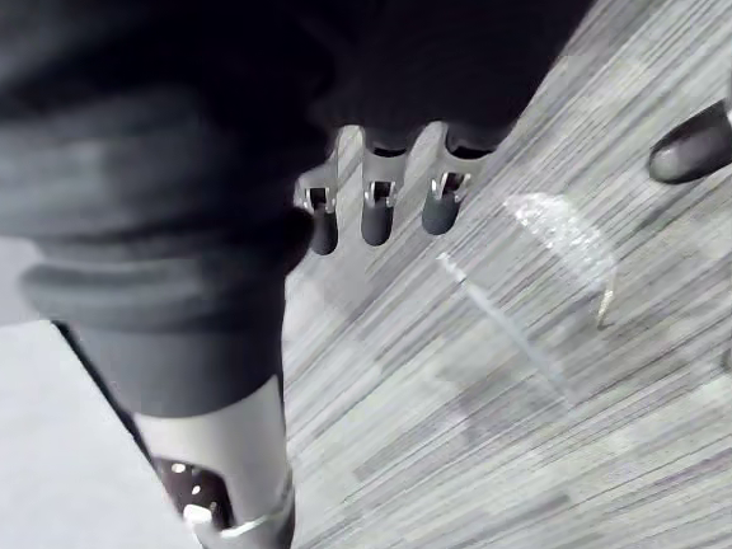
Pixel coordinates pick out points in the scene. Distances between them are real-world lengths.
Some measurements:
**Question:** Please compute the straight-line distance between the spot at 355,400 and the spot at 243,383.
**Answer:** Looks like 75.7 centimeters.

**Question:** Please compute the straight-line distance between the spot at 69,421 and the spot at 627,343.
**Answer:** Looks like 128.4 centimeters.

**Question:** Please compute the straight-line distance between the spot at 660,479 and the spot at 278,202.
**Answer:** Looks like 73.9 centimeters.

